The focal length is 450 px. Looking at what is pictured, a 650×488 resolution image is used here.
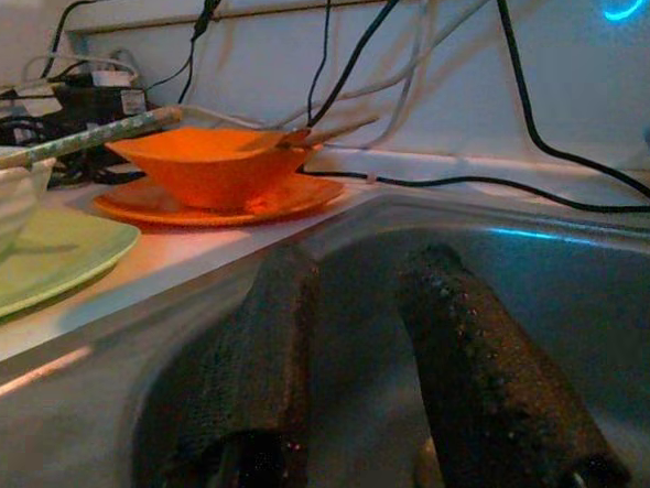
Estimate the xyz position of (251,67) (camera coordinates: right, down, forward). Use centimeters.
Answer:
(-9.5, -22.7, 56.8)

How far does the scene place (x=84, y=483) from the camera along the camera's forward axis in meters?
0.133

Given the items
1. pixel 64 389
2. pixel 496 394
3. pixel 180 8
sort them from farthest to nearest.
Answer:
1. pixel 180 8
2. pixel 64 389
3. pixel 496 394

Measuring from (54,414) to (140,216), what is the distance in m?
0.209

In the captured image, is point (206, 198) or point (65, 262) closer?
point (65, 262)

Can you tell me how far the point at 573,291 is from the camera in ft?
1.158

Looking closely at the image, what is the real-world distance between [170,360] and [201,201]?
206 millimetres

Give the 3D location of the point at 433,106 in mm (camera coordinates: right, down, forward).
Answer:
(113, -144, 464)

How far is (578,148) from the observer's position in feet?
1.330

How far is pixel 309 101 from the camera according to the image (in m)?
0.501

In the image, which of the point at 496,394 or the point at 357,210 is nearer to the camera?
the point at 496,394

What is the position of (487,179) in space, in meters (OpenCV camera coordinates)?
(0.162, -0.065, 0.444)

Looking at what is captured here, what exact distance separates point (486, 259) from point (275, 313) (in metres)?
0.338

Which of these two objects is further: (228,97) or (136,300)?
(228,97)

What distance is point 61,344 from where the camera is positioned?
202mm

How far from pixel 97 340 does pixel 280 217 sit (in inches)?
8.13

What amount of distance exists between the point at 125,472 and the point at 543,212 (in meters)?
0.381

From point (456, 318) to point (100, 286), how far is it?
0.242 metres

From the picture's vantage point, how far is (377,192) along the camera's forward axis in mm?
462

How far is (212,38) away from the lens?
1.949ft

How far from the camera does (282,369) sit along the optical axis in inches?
2.47

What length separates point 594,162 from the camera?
14.51 inches

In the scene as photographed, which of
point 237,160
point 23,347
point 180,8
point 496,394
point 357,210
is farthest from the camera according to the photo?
point 180,8
